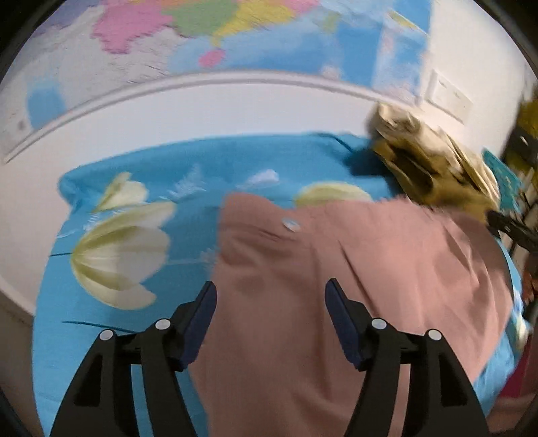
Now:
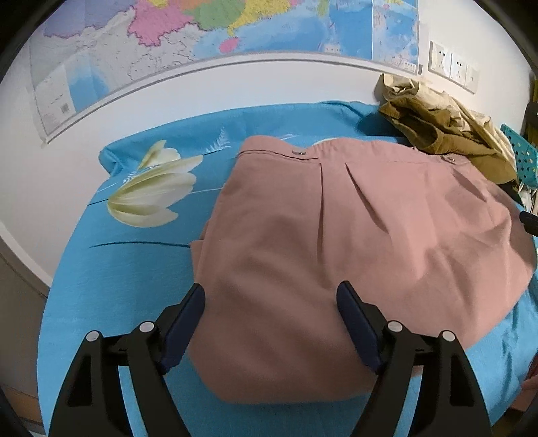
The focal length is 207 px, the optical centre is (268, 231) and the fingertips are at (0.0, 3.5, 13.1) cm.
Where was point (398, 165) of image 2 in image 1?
[392, 232]
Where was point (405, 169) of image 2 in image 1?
[397, 237]
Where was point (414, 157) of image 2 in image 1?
[408, 220]
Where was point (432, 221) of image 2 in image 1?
[419, 298]
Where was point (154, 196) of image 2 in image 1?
[124, 261]
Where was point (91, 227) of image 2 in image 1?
[58, 292]
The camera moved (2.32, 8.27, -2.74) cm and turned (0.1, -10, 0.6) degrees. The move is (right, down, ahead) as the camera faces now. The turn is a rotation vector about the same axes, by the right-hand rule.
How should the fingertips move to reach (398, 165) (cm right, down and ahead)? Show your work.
In image 1: (392, 232)
Lens distortion: too large to triangulate
Depth ≈ 20.0 cm
Right of the camera ≈ 15.3 cm
Down from the camera ≈ -7.8 cm
From the fingertips = (right, down, depth) - fingertips = (15.3, -7.8, 20.0) - (0.0, 3.5, 13.1) = (15.3, -11.3, 6.9) cm
Between the fingers? no
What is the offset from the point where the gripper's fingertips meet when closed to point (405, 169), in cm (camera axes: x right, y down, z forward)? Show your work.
In image 1: (397, 237)
Lens distortion: too large to triangulate
Depth ≈ 19.5 cm
Right of the camera ≈ 15.8 cm
Down from the camera ≈ -7.1 cm
From the fingertips = (right, down, depth) - fingertips = (15.8, -7.1, 19.5) - (0.0, 3.5, 13.1) = (15.8, -10.6, 6.4) cm
Between the fingers? no
